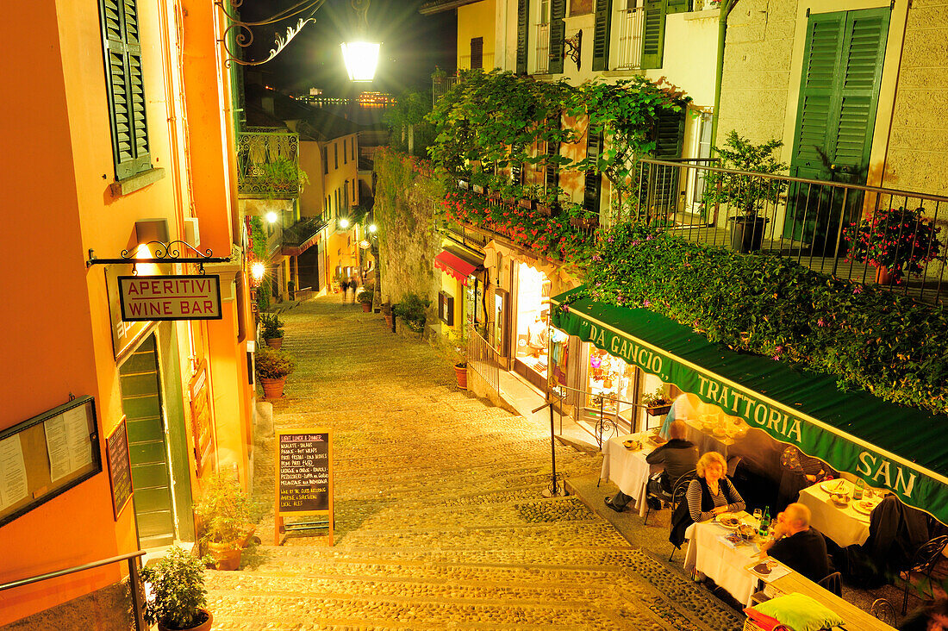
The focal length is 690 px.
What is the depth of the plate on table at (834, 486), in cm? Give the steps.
Opposite edges: (820, 486), (853, 486)
Physical size ~ 40.7 cm
Size in the image = 853 - 820 = 33 px
Depth = focal length * physical size / size in the image = 690 * 40.7 / 33 = 851.0 cm
